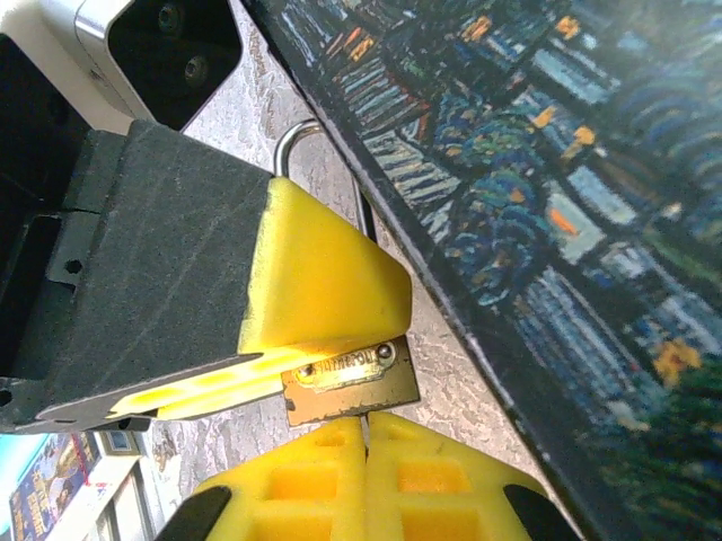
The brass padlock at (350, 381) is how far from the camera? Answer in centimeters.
The camera is 9.6 centimeters from the brass padlock at (350, 381).
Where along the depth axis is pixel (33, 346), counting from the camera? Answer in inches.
Its depth is about 3.2 inches.
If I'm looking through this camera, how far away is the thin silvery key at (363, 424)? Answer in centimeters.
Somewhere near 8.7 centimeters.
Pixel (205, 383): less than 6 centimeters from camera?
Nope
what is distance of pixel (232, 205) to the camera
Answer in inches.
Maybe 3.2 inches.
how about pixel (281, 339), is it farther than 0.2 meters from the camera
Nope
